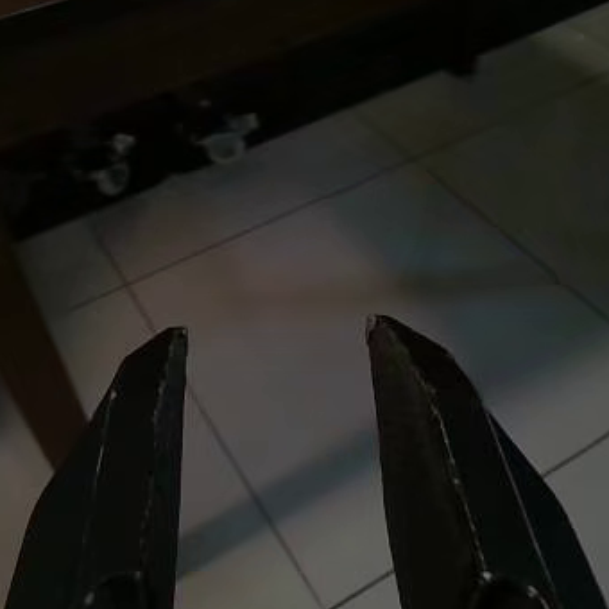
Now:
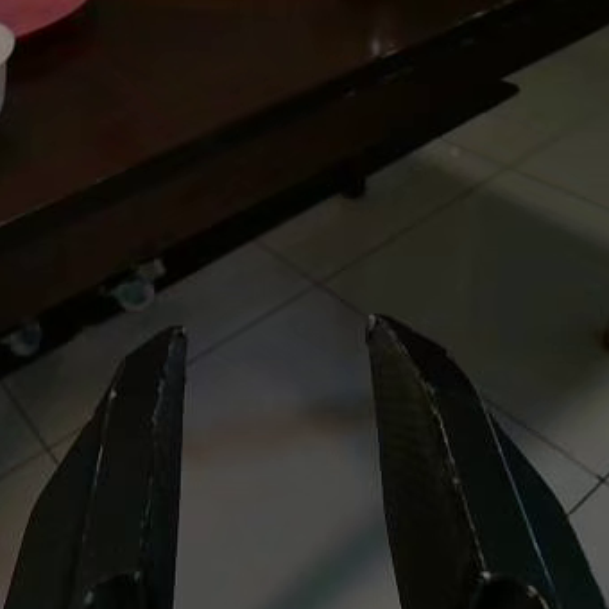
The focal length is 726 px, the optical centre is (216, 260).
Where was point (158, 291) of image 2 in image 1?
[249, 147]
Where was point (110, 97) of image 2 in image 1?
out of view
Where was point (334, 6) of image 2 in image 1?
out of view
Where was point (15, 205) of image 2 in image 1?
out of view
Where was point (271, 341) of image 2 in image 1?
[357, 210]
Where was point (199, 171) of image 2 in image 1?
out of view
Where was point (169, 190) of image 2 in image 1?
out of view
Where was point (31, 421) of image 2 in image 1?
[113, 259]
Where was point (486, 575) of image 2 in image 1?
on the gripper
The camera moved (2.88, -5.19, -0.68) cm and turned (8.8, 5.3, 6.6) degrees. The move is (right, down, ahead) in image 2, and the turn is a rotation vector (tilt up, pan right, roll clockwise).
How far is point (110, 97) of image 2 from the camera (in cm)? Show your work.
Same point in image 1: out of view, so can't triangulate
Depth ≈ 42.2 cm
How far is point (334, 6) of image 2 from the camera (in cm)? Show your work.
Same point in image 1: out of view, so can't triangulate
Depth ≈ 49.8 cm
